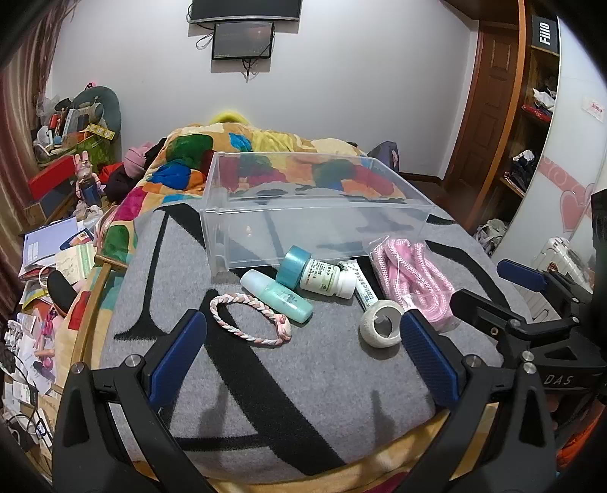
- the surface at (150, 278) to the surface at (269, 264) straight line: 13 centimeters
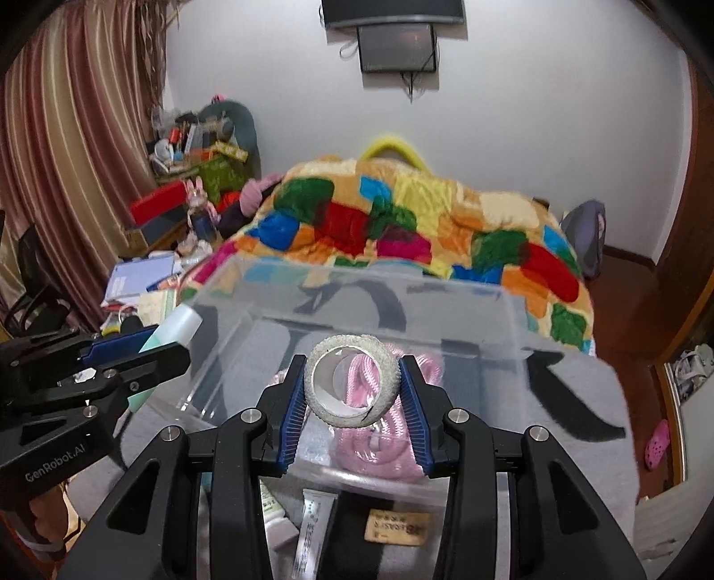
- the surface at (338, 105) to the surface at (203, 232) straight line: 103 centimeters
